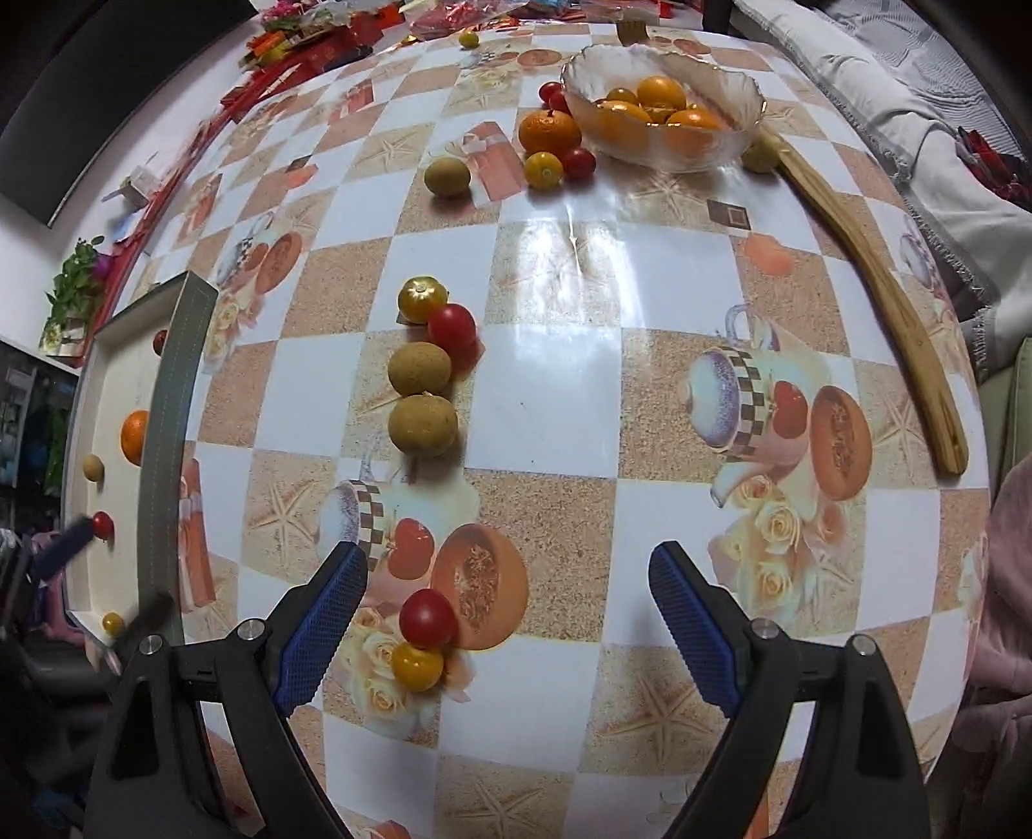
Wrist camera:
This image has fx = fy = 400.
How much distance separates the camera from the yellow tomato at (421,299)? Use a full sentence.
Answer:
Seen from the camera, the yellow tomato at (421,299) lies at a depth of 6.6 in.
The green-brown fruit at (447,176) from the tray at (175,388), distance? Use a full sentence.
Answer:
The distance of the green-brown fruit at (447,176) from the tray at (175,388) is about 8.8 in.
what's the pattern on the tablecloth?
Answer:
tan and white checks with printed pictures
More than 0.5 in wide: is that true of the yellow tomato at (421,299)?
Answer:
Yep.
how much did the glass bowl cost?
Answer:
can't tell from the photo
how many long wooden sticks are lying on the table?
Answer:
one
